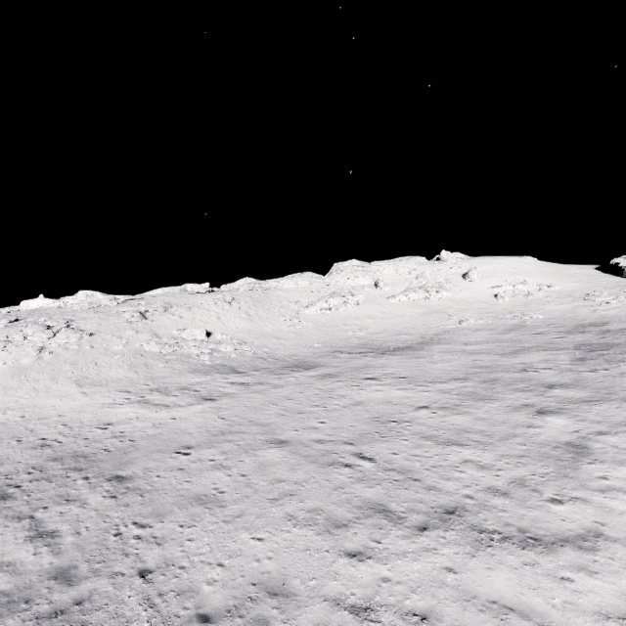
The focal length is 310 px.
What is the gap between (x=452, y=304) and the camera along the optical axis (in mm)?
51469

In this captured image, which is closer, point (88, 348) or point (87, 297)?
point (88, 348)

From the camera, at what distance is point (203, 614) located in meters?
7.21

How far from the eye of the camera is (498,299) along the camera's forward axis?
5138 cm

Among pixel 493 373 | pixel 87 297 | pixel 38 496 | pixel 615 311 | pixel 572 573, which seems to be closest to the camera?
pixel 572 573

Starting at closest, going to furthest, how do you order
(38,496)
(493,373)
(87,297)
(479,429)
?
(38,496) < (479,429) < (493,373) < (87,297)

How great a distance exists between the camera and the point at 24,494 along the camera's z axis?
1166 cm

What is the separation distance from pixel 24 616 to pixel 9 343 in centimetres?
3088

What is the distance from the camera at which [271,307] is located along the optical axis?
1913 inches

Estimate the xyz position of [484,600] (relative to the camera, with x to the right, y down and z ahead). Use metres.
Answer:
(4.12, 6.88, 7.50)

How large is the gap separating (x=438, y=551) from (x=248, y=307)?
136ft

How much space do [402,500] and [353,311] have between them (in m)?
39.7

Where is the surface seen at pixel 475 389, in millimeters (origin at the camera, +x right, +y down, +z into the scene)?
(10219, 4818, 19641)

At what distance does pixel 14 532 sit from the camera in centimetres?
980

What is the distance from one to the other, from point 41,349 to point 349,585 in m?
33.1

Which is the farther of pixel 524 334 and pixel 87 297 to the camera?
pixel 87 297

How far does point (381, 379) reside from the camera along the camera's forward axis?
74.9ft

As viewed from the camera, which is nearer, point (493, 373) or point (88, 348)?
point (493, 373)

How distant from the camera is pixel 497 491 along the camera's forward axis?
11.2 meters

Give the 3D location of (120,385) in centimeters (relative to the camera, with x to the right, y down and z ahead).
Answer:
(-1467, 556, 2389)

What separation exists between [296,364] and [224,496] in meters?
17.9

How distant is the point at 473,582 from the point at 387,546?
7.25ft

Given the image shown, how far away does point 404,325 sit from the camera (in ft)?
145
